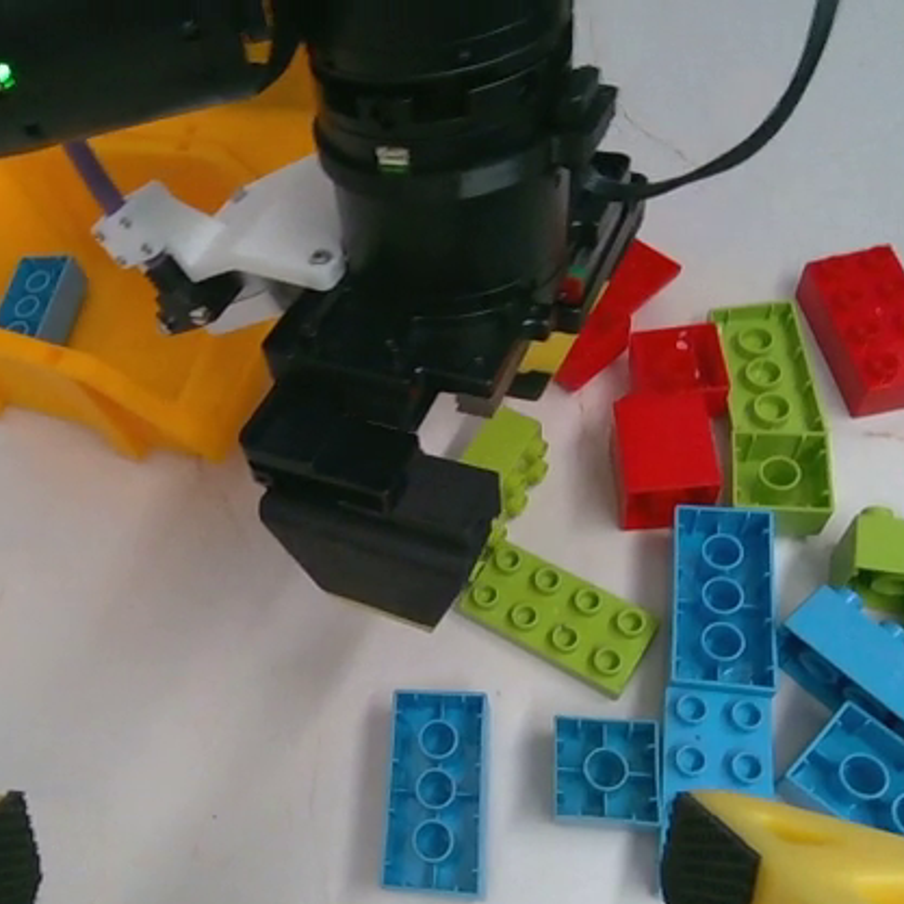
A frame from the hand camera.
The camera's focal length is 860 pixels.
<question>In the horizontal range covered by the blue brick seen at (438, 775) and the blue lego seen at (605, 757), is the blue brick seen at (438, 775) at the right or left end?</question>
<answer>Left</answer>
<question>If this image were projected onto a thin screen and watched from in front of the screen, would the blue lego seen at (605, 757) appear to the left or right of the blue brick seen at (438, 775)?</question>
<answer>Right</answer>
